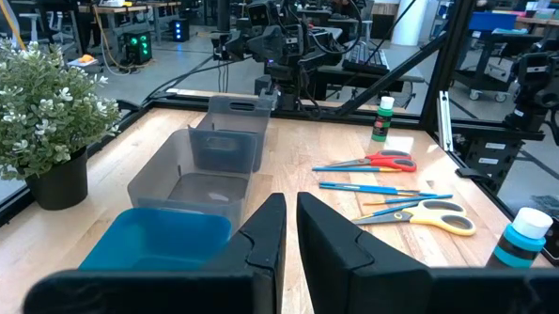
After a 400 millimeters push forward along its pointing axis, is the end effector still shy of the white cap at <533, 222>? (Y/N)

N

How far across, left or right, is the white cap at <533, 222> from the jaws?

270 millimeters to the right

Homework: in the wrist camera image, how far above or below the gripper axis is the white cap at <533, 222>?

122 millimeters down

